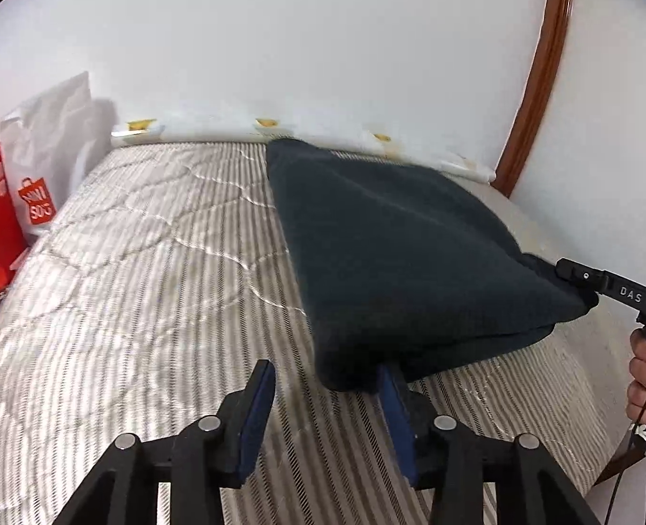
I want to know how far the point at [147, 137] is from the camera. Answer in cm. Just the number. 42.0
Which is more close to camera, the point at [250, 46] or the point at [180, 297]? point at [180, 297]
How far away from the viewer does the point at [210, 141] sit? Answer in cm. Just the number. 47.2
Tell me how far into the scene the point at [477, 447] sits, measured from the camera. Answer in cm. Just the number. 5.6
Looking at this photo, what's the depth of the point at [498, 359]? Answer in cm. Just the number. 20.2
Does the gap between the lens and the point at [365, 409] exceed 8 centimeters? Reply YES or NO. YES
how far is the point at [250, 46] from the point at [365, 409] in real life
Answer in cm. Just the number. 58.7
